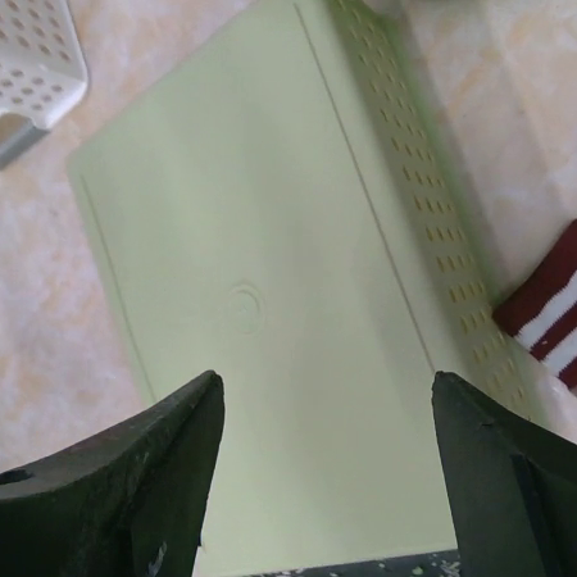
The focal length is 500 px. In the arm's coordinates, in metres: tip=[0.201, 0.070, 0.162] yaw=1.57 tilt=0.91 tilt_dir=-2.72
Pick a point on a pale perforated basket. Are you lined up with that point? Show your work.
Pale perforated basket: pixel (8, 63)
Spot straight below the gripper: (412, 349)
Error right in the picture ≈ -0.315 m
Error up in the picture ≈ 0.182 m
Picture right, in the arm's axes = (cos(yaw), sin(yaw)) = (cos(1.57), sin(1.57)) = (0.001, 1.000)
Picture up, in the arm's axes = (-sin(yaw), cos(yaw)) = (-1.000, 0.001)
Move = error right * picture right + error up * picture up = -0.315 * (0.001, 1.000) + 0.182 * (-1.000, 0.001) = (-0.182, -0.315) m
New position = tip + move = (0.201, 0.070) + (-0.182, -0.315) = (0.019, -0.245) m
Distance to move = sqrt((-0.182)^2 + (-0.315)^2) = 0.364 m
Lined up (within 0.02 m)? 0.364 >= 0.02, so no
